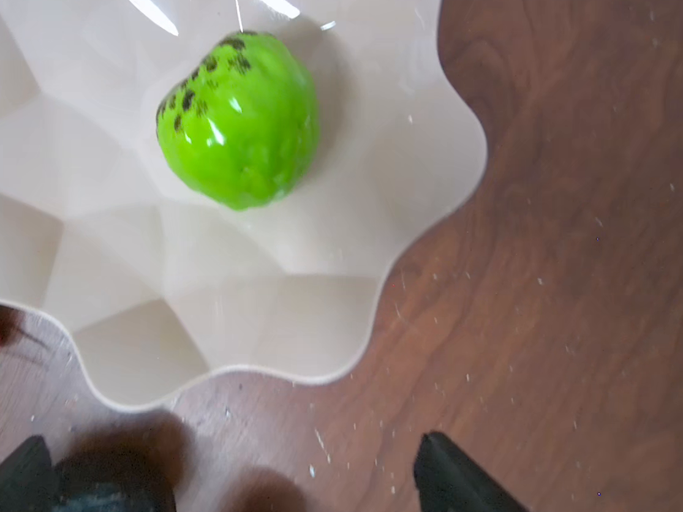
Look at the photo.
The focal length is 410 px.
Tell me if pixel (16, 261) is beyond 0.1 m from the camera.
Yes.
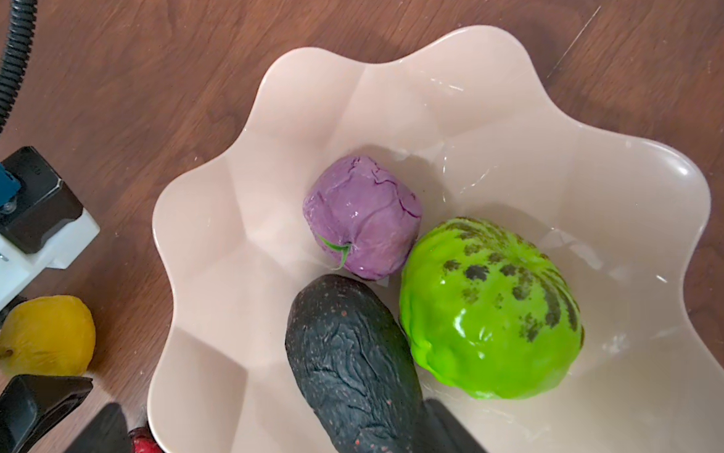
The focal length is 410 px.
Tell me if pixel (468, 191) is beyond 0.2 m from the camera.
Yes.
